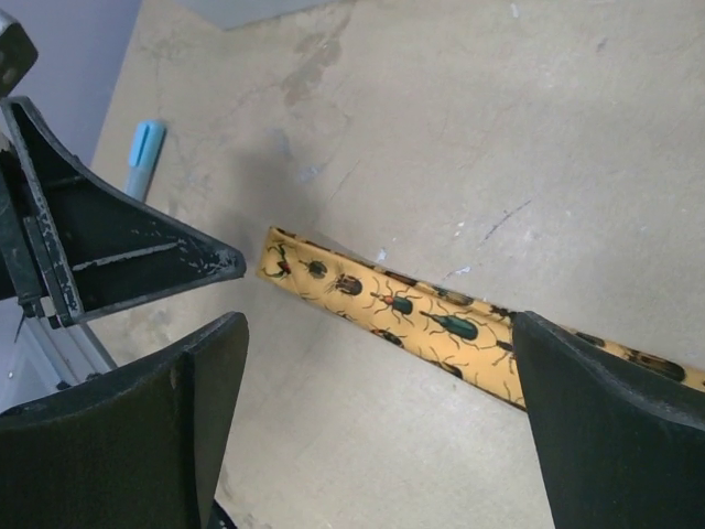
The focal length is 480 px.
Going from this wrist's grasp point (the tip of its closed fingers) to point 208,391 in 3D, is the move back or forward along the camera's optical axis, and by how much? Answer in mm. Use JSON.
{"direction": "back", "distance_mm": 31}

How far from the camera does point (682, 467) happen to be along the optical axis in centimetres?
6.2

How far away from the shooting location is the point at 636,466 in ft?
0.243

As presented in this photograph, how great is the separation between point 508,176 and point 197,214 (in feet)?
0.880

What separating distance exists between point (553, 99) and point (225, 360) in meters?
0.198

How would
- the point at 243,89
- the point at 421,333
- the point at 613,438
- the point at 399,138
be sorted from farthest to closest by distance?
the point at 243,89 > the point at 399,138 > the point at 421,333 > the point at 613,438

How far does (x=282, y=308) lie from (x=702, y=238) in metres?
0.246

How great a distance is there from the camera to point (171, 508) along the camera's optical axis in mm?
98

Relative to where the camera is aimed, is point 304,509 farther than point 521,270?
Yes

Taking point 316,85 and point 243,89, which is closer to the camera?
point 316,85

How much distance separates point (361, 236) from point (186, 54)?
0.902 ft

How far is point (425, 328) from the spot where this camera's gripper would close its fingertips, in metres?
0.107

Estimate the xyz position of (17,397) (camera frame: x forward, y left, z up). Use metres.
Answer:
(0.597, 0.404, -0.161)

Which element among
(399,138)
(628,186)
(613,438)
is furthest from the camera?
(399,138)

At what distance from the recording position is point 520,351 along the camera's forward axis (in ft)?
0.454

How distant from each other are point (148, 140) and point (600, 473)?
455 mm

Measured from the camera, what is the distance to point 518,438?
0.736ft

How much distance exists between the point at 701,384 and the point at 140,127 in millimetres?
461

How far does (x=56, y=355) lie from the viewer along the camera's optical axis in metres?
0.547

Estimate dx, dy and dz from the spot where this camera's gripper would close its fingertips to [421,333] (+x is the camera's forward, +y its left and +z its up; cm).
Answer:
(10.3, -2.8, -1.9)

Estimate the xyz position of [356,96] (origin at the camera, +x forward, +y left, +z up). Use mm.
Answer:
(311, -3, 108)

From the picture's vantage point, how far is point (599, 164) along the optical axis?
8.40 inches

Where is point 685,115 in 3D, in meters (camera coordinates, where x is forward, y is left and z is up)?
(0.193, -0.141, 0.063)

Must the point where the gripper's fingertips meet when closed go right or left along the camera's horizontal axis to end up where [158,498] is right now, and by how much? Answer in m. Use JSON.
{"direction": "left", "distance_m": 0.046}

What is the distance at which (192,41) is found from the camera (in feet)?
1.441

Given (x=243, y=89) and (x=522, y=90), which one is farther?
(x=243, y=89)

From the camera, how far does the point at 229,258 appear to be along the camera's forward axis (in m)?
0.253
